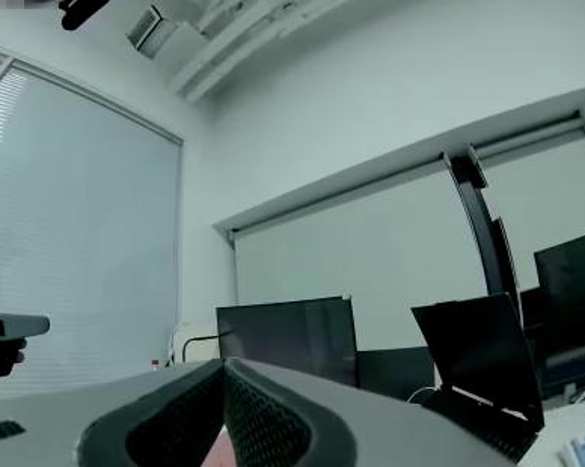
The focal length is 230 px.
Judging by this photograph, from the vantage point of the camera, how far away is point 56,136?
25.67 inches

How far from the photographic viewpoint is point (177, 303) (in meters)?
1.044

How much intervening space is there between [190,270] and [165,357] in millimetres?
496

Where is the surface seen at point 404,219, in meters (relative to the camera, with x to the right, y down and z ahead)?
(0.518, -0.068, 1.059)

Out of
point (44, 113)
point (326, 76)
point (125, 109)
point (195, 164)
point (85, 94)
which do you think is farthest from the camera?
point (195, 164)

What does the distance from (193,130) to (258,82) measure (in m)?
0.645

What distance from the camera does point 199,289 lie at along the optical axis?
119.3cm

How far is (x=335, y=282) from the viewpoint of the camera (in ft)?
3.727

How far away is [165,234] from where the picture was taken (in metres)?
1.103

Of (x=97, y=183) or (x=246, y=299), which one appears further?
(x=246, y=299)

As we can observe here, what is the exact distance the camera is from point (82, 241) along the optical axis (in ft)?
2.251

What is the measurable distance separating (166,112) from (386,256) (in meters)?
1.627

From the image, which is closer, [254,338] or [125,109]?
[254,338]

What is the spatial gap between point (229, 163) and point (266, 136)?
32.2 cm

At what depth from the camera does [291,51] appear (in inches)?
60.03

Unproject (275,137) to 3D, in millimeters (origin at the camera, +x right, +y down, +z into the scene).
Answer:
(-88, -592, 1372)

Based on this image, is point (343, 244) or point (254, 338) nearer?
point (254, 338)

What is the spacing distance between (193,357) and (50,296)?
25.58 inches

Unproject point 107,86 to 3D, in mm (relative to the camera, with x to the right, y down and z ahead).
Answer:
(-1039, -940, 947)

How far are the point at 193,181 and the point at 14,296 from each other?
1.194 meters

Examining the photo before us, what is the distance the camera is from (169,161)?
1278 millimetres

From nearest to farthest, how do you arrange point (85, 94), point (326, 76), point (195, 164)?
point (85, 94) < point (326, 76) < point (195, 164)

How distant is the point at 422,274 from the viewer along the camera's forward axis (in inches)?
38.08
